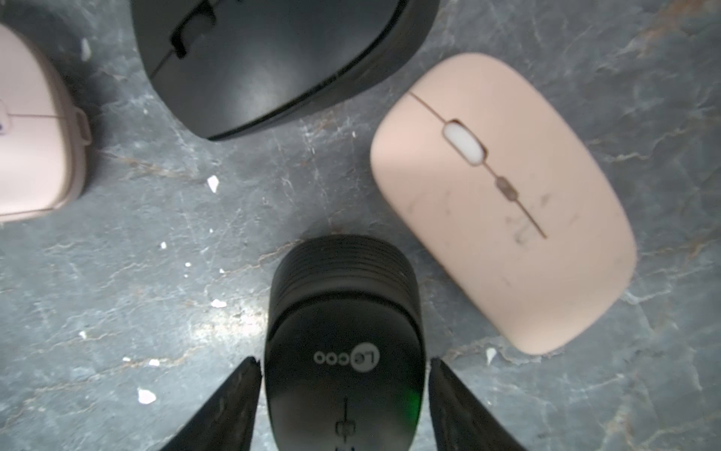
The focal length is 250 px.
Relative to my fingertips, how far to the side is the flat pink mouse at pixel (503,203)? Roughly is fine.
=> Right: 5 centimeters
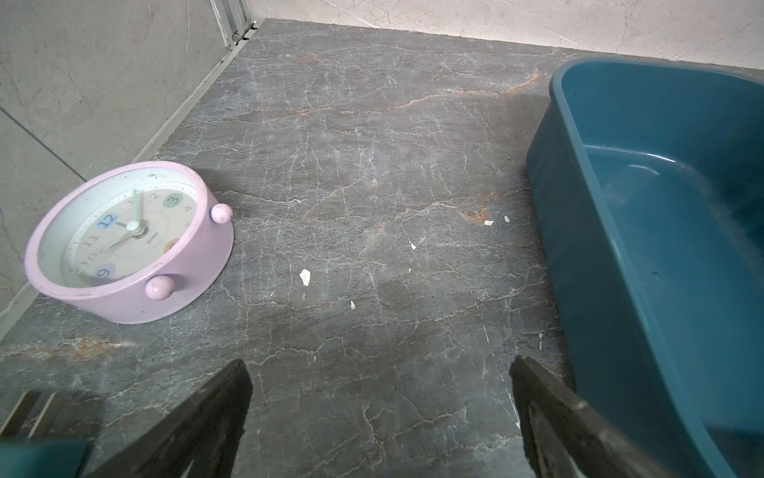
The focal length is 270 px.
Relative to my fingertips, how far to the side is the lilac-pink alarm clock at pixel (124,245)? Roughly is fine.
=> Left: 14 centimeters
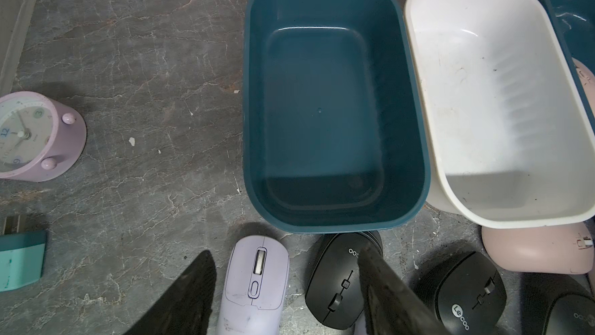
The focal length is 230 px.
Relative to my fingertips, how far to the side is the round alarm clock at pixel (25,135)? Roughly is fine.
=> Left: 27 centimeters
